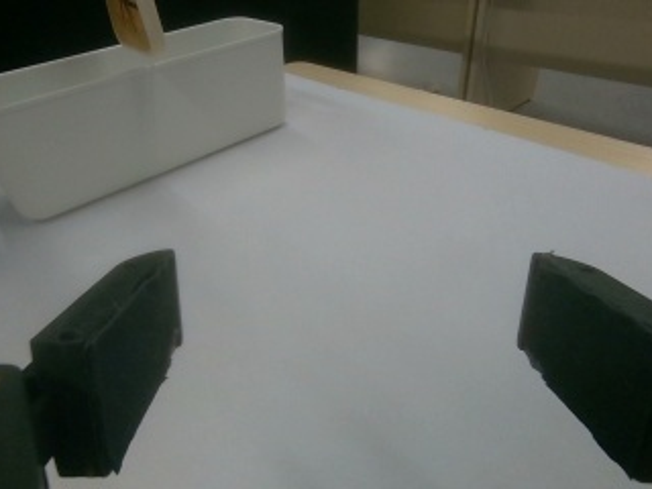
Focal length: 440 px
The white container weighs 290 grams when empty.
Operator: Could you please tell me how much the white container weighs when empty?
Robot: The white container weighs 290 grams when empty.
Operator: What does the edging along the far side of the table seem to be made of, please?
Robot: It seems to be made of light-coloured wood.
Operator: Less than 200 millimetres between the lens and the spot at pixel (186, 102)? Reply YES or NO.
Robot: NO
Operator: What is the distance between the camera and the spot at pixel (343, 78)? Measure in millimetres.
Robot: It's roughly 638 millimetres from the lens.
Operator: I'm trying to tell which is farther from the camera, the spot at pixel (316, 33) or the bin seen at (123, 113).
Robot: The farther one is the spot at pixel (316, 33).
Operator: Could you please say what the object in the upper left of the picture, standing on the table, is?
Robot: It is a long white rectangular bin.
Operator: Let me check the distance from the spot at pixel (237, 119) to the bin seen at (123, 113). Measure in millimetres.
Robot: Estimated: 106 millimetres.
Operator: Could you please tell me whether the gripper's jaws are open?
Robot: Yes, they are open.
